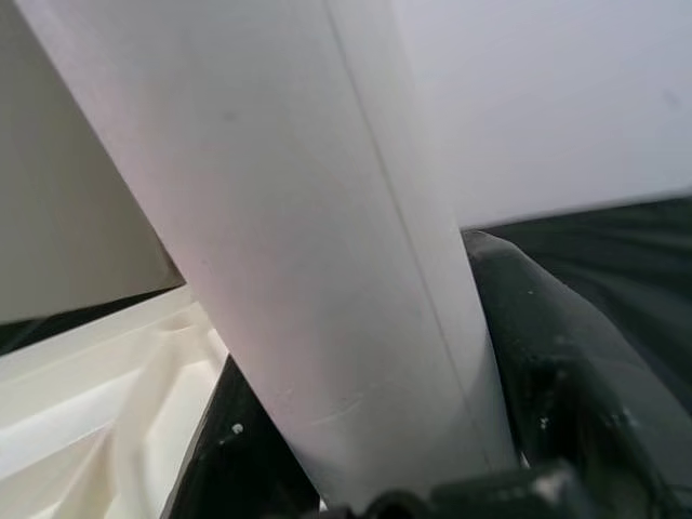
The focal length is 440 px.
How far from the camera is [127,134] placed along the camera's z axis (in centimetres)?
6.2

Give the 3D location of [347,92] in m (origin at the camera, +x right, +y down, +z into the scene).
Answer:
(0.000, -0.023, 0.063)

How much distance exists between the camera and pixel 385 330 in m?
0.055

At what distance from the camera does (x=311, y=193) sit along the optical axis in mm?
63

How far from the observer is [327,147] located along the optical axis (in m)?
0.063

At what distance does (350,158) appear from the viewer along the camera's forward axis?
64 millimetres

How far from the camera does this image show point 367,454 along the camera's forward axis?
60mm

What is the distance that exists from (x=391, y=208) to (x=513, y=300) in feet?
0.070

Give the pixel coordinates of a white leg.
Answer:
[292,238]

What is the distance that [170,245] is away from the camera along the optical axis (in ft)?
0.218

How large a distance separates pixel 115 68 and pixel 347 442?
0.195ft

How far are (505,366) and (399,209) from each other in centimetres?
2.6

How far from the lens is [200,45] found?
0.056 meters

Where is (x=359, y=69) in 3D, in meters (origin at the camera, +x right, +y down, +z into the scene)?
(0.002, -0.026, 0.063)
